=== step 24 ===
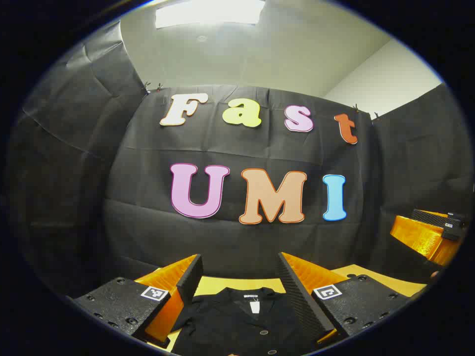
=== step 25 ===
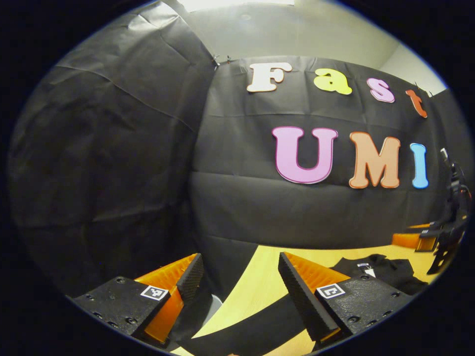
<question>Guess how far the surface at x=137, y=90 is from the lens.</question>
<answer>Depth: 32.6 centimeters.</answer>
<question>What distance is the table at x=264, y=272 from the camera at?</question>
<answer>Close to 42.3 centimeters.</answer>
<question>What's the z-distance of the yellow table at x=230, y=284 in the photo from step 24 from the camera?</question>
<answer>The camera is 54.3 centimeters from the yellow table at x=230, y=284 in the photo from step 24.</answer>
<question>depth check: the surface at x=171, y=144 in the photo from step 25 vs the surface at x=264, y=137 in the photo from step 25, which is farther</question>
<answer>The surface at x=264, y=137 in the photo from step 25.</answer>
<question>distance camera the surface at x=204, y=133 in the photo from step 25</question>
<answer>I'd estimate 81.8 centimeters.</answer>
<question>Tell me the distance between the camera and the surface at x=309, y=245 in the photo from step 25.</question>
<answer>Around 63.5 centimeters.</answer>
